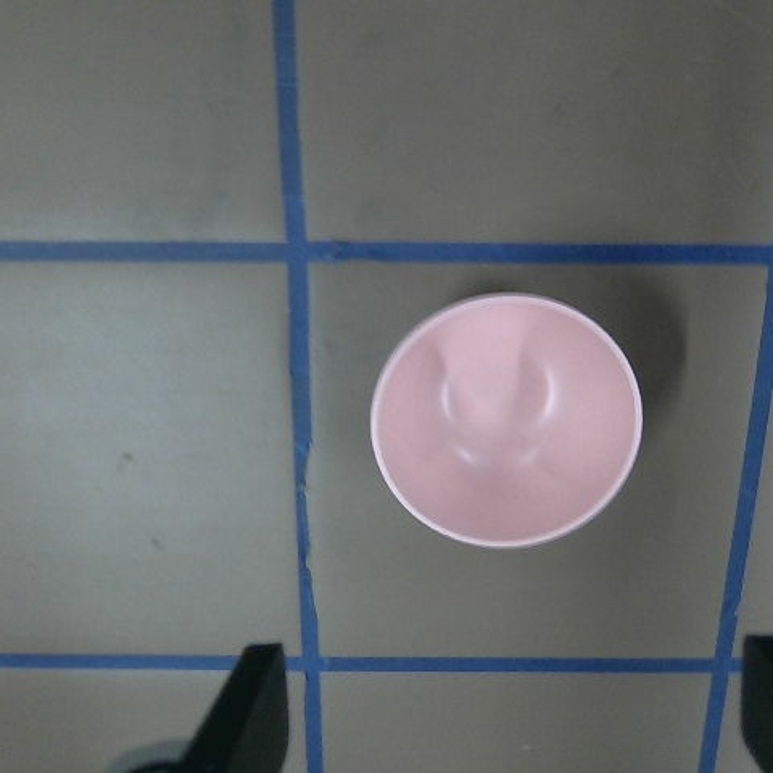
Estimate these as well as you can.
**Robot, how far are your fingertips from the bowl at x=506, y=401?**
9.1 in.

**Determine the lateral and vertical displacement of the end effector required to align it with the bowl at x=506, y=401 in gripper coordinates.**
Right: 0.5 in, then up: 1.1 in.

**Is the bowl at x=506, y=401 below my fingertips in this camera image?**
No.

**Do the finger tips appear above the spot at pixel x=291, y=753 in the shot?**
Yes.

